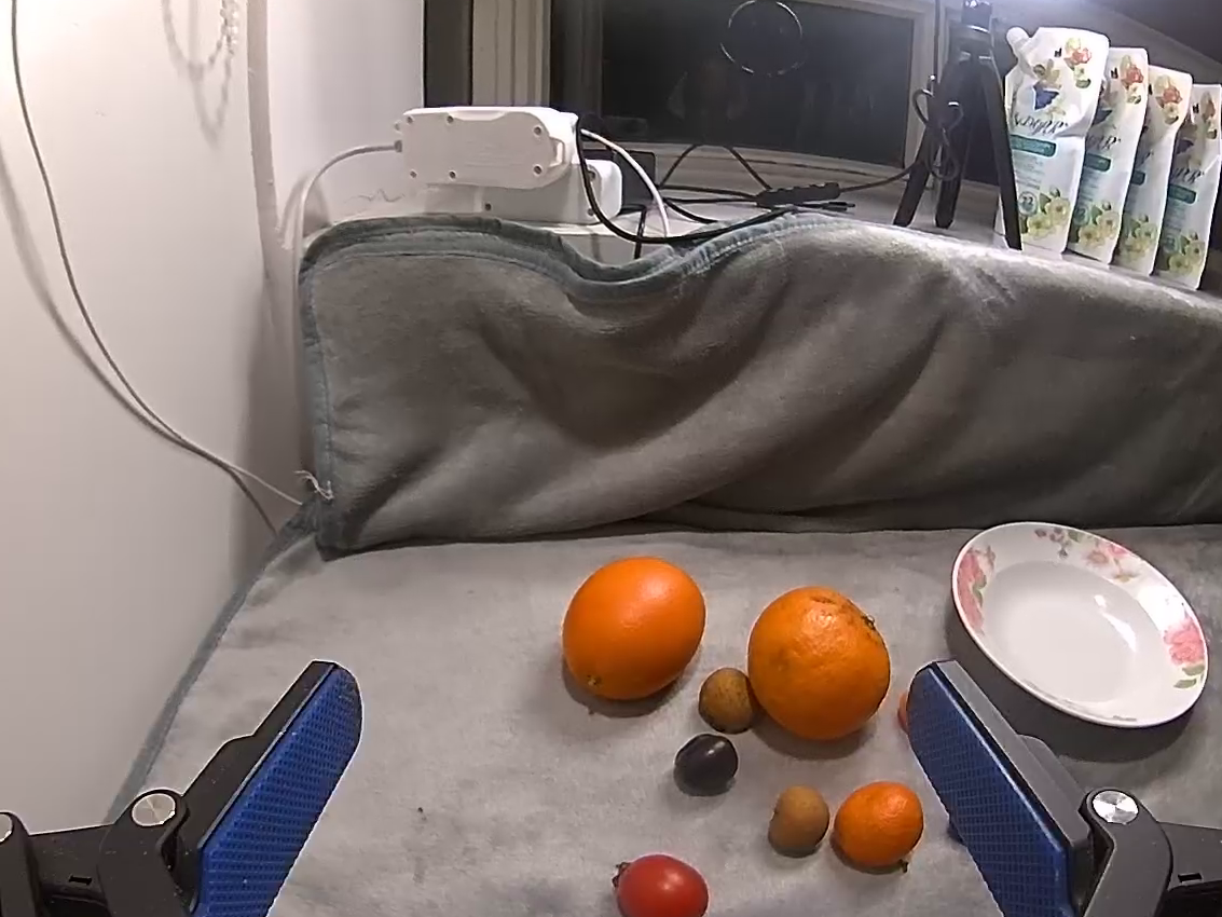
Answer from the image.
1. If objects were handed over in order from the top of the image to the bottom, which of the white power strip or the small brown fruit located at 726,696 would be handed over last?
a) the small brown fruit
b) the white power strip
a) the small brown fruit
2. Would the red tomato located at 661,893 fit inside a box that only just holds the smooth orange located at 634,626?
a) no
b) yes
b) yes
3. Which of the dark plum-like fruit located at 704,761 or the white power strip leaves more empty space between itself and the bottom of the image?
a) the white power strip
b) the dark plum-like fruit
a) the white power strip
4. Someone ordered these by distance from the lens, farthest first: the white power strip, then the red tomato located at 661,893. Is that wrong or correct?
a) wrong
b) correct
b) correct
